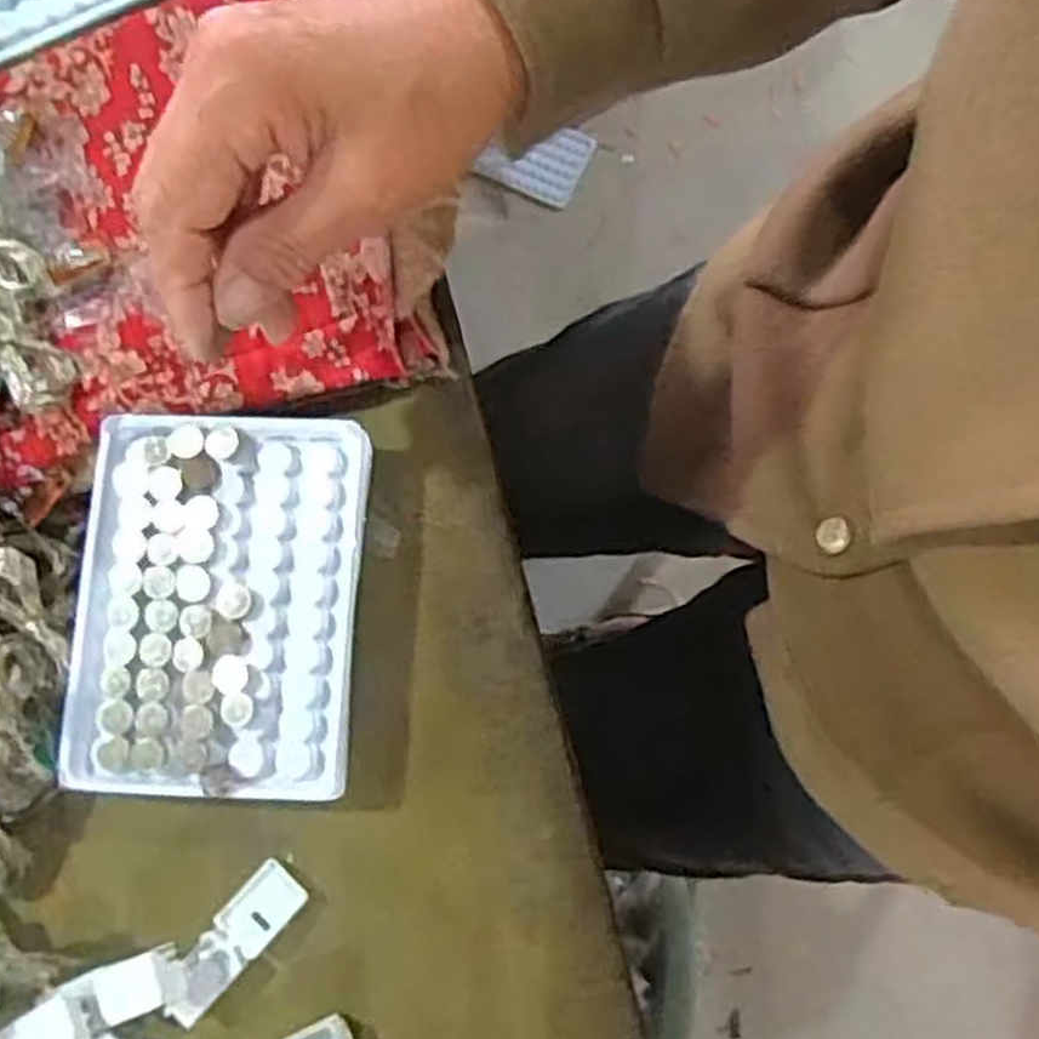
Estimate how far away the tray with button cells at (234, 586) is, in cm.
34.1
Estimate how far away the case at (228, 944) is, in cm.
32.7
